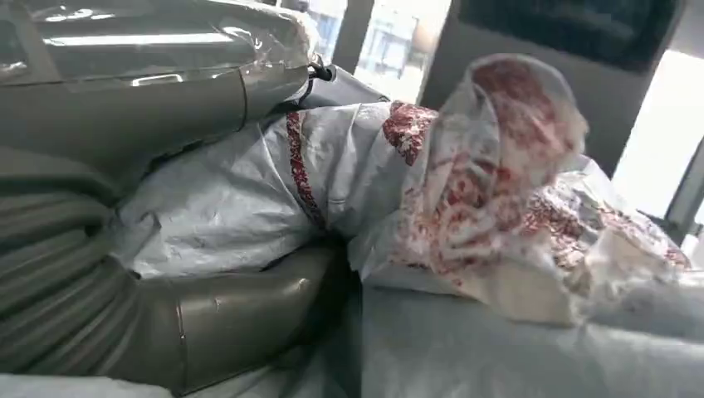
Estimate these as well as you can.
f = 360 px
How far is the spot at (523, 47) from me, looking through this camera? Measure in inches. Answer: 9.6in
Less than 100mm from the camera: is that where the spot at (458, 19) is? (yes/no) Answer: no
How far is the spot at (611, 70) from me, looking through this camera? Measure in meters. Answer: 0.241m
